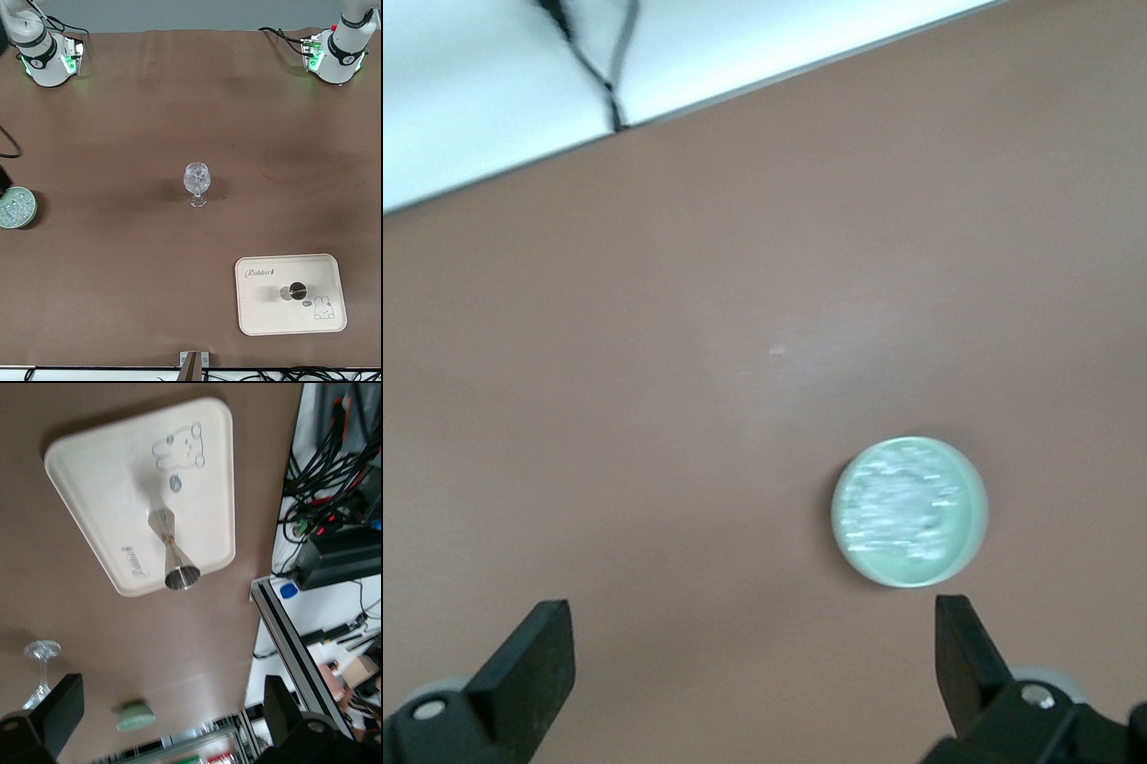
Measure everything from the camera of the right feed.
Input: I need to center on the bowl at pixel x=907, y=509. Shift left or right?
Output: right
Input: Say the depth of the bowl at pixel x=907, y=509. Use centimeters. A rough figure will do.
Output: 58
